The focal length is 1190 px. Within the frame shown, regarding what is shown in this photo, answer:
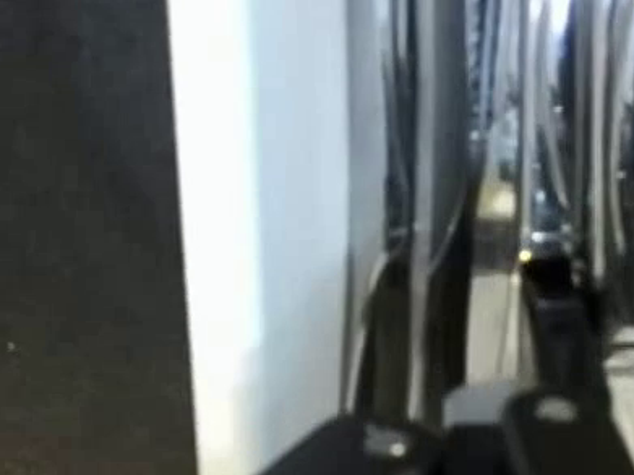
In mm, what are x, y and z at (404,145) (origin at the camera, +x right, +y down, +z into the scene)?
(12, -12, 158)

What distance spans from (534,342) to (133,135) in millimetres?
66

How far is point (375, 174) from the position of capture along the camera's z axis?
0.526 ft

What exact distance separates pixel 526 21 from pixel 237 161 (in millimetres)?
44

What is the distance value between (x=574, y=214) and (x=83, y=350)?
81 mm

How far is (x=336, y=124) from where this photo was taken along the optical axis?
0.502 feet

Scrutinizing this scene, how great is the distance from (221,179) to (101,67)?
0.167 ft

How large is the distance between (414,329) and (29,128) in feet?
0.210

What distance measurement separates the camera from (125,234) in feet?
0.600

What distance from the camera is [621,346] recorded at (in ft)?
0.471

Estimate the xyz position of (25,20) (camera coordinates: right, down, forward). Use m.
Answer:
(-0.041, -0.031, 0.175)

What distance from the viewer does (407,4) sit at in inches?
5.95

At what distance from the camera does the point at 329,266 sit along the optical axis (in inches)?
6.23

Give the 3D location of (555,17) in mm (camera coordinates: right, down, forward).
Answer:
(30, -28, 149)

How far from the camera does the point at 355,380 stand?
0.171m

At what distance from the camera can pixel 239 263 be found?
135 mm

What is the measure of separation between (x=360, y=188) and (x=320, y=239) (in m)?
0.012

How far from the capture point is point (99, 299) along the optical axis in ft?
0.614
